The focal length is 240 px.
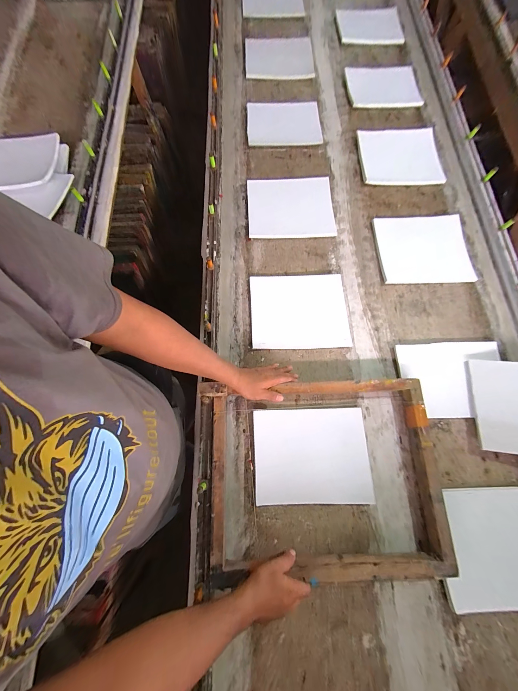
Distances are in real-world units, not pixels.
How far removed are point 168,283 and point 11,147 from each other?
0.79 metres

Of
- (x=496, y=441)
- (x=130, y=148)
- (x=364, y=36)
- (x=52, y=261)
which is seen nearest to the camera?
(x=52, y=261)

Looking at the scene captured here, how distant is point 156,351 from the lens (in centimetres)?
41.2

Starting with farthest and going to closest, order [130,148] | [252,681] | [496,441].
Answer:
1. [130,148]
2. [496,441]
3. [252,681]

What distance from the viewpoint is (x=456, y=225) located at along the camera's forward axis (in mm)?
706

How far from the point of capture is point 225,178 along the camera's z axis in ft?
2.60

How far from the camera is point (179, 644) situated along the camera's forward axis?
32.5cm

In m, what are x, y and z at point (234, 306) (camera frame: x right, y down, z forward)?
(-0.072, -0.111, 0.692)

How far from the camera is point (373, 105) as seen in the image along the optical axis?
0.85m

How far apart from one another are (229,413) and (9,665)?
17.78 inches

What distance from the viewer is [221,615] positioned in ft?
1.24

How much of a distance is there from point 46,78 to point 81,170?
469mm

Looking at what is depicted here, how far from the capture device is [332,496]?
0.54m

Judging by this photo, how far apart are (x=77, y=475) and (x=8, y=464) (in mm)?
75

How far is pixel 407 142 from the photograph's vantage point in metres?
0.80

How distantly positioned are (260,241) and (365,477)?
0.68 m

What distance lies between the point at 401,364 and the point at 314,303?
28.0cm

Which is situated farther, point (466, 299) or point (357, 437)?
point (466, 299)

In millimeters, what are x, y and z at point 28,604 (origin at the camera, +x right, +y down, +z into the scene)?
(-178, 199, 185)

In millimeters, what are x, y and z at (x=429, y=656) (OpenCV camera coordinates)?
(337, 614, 474)

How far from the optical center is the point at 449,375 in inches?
24.34

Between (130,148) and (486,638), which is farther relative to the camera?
(130,148)

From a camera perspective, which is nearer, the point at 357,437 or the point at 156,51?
the point at 357,437
